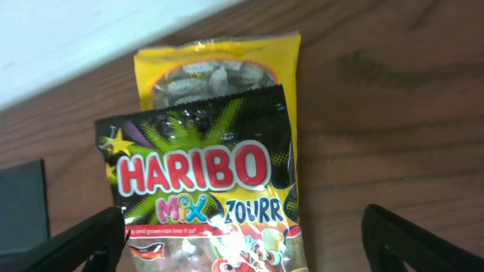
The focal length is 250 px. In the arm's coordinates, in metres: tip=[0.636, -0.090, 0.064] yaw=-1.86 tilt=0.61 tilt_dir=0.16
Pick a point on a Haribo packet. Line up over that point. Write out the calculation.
Haribo packet: pixel (200, 171)
Going straight down, the gripper lands at: (257, 210)
Error right in the picture ≈ -0.028 m
Error up in the picture ≈ 0.020 m
Picture right, in the arm's axes = (cos(yaw), sin(yaw)) = (cos(-1.86), sin(-1.86)) = (-0.285, -0.958)
Picture up, in the arm's axes = (-sin(yaw), cos(yaw)) = (0.958, -0.285)
Move = error right · picture right + error up · picture up = -0.028 · (-0.285, -0.958) + 0.020 · (0.958, -0.285) = (0.027, 0.021) m
Target = tip + move = (0.636, -0.090) + (0.027, 0.021) = (0.663, -0.069) m
Distance to move = √(0.027² + 0.021²) = 0.034 m
Lined up before the move (within 0.02 m)? 0.034 ≥ 0.02, so no
